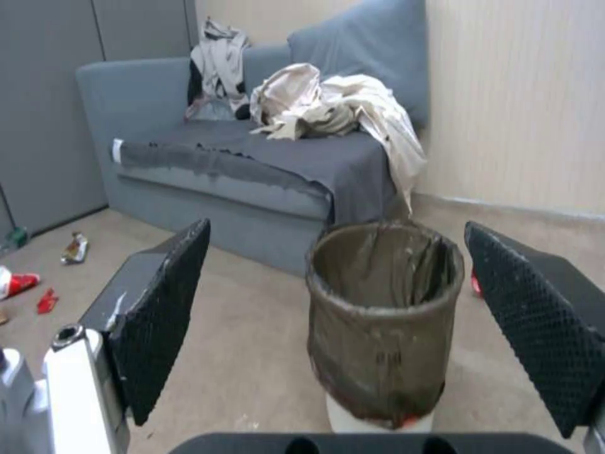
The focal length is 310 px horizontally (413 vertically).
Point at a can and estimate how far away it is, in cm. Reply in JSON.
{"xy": [383, 321], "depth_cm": 39.6}
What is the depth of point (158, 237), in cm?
133.1
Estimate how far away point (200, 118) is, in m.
1.699
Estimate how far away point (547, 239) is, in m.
1.050
